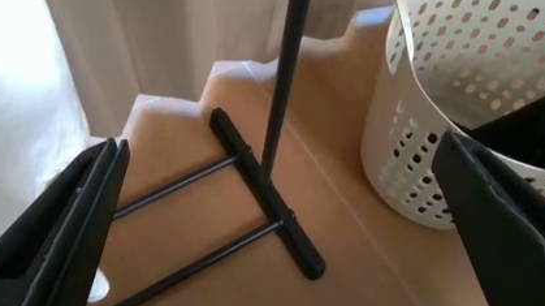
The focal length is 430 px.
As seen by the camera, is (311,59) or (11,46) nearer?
(11,46)

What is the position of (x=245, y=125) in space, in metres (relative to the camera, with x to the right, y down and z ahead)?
(-0.058, -0.058, 0.930)

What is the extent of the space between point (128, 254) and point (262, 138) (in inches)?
14.13

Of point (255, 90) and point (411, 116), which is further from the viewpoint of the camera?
point (255, 90)

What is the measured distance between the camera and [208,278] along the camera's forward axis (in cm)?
75.1

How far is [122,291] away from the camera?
72.5 centimetres

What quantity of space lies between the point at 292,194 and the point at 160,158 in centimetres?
27.9

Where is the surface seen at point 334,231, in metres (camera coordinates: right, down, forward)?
(0.121, 0.151, 0.821)

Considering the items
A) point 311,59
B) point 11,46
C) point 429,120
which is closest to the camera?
point 11,46

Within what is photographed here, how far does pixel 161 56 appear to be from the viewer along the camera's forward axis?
783mm

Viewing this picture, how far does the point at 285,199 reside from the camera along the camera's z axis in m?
0.847

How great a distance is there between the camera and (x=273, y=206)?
2.638 ft

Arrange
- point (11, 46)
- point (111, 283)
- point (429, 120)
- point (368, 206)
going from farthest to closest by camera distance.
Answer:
1. point (368, 206)
2. point (111, 283)
3. point (429, 120)
4. point (11, 46)

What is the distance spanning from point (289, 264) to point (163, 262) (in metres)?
0.230

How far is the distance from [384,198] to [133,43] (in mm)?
552

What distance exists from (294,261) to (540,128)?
0.446 m

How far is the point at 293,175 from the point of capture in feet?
2.880

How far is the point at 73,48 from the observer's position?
0.601 metres

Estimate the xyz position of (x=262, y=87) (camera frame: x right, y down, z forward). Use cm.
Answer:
(-2.2, -14.9, 99.1)

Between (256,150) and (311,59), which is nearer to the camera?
(256,150)

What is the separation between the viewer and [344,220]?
0.835m

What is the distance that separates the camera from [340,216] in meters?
0.839

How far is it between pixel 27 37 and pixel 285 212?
1.770 ft
